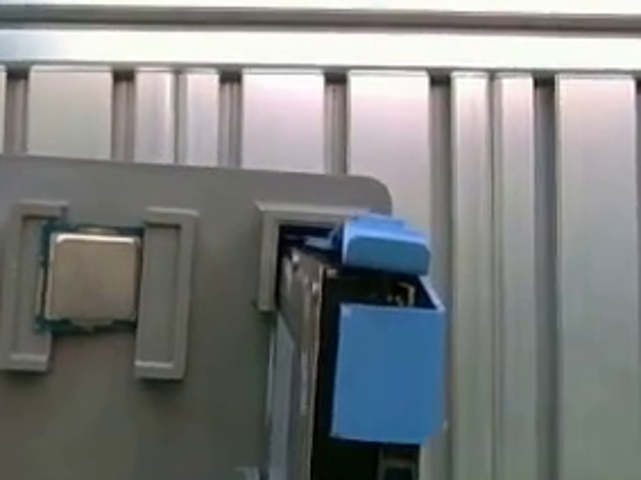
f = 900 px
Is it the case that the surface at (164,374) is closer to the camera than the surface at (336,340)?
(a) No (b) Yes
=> a
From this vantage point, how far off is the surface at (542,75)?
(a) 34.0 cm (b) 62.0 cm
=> a
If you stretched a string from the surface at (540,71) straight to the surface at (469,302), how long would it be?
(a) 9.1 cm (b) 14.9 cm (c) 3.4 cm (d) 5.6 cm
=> a
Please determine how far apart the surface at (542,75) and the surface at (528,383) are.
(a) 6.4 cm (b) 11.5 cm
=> b
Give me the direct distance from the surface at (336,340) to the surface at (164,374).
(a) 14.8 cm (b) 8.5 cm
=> a
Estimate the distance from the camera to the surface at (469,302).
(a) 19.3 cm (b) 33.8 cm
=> b
